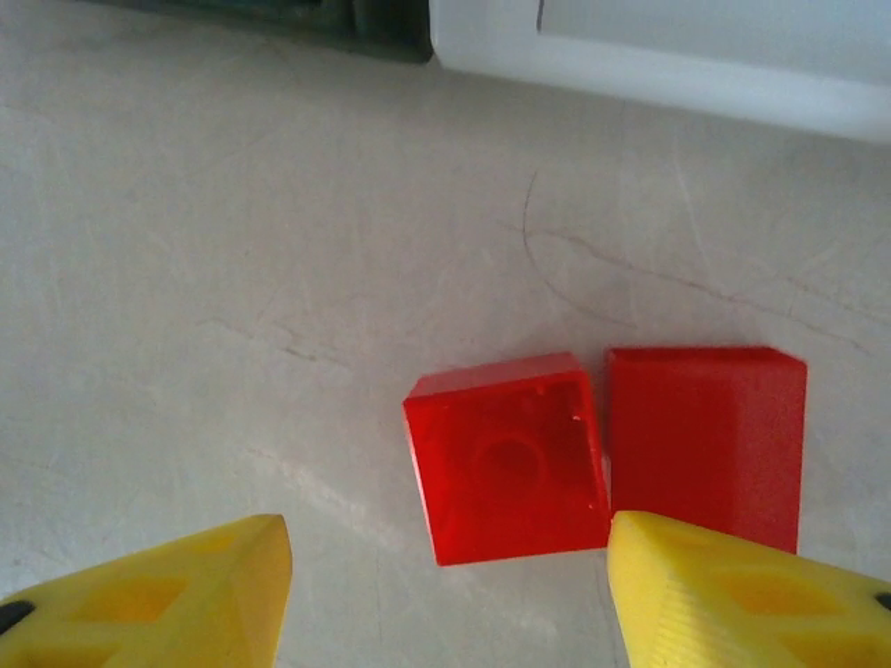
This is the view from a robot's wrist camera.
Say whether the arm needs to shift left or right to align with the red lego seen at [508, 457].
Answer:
Right.
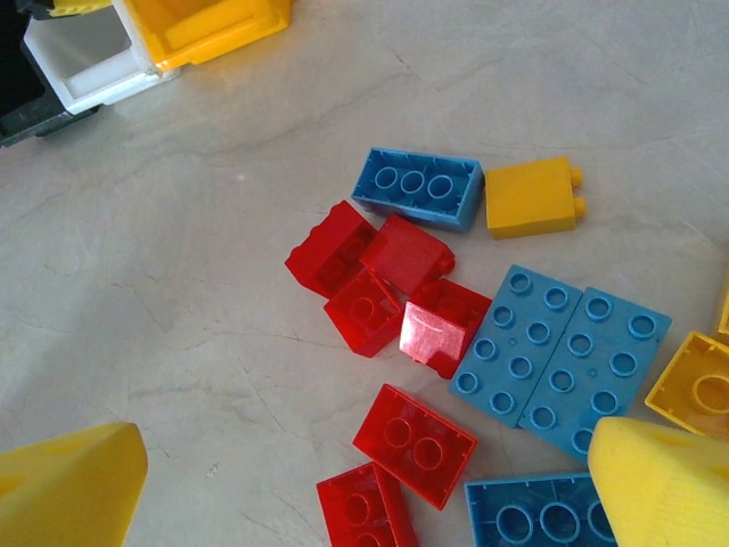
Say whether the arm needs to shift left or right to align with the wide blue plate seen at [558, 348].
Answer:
Right.
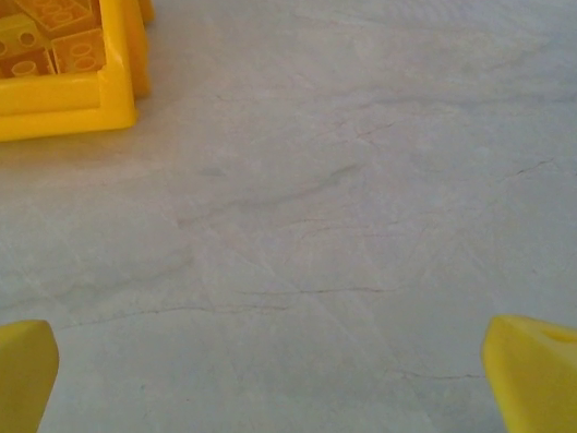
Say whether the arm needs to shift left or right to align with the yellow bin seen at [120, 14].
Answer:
Left.
